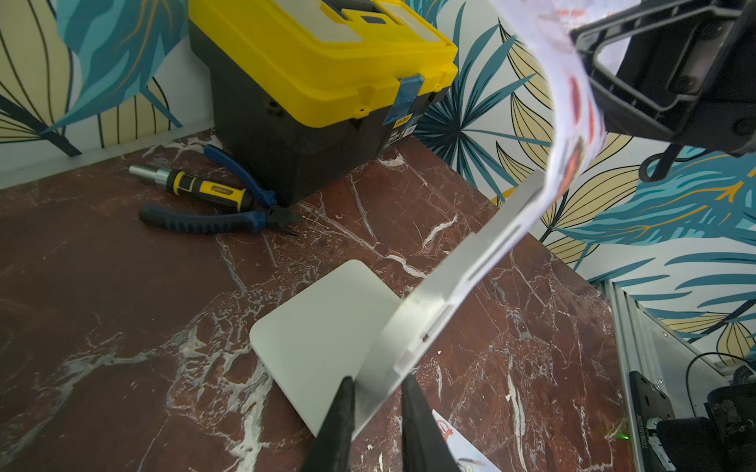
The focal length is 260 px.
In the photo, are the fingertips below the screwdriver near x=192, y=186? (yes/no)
Yes.
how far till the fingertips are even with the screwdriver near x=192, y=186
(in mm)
210 millimetres.
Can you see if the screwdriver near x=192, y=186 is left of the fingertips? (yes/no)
Yes.
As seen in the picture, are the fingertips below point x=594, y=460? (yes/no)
No.
